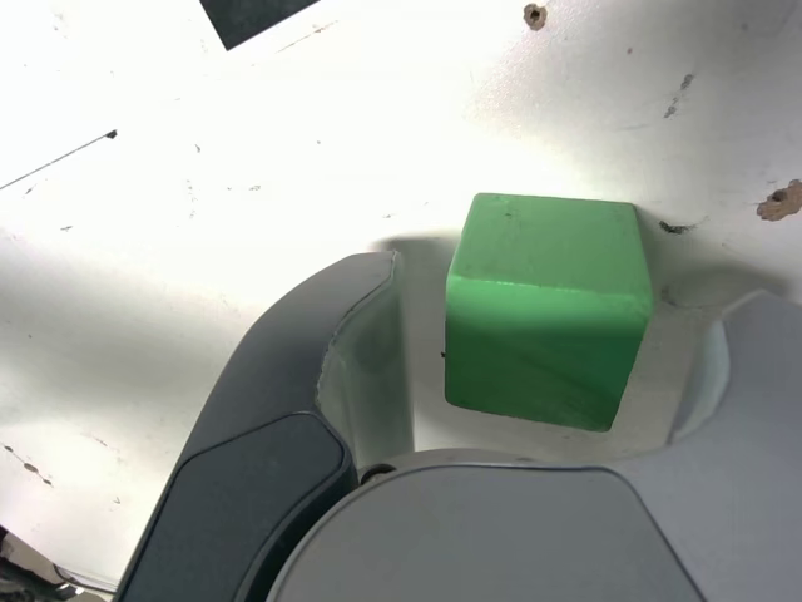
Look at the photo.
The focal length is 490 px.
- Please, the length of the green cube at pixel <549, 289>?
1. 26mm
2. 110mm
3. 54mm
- 3. 54mm
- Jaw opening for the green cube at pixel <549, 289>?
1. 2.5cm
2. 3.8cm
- 2. 3.8cm
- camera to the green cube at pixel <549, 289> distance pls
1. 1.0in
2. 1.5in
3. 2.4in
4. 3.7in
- 4. 3.7in
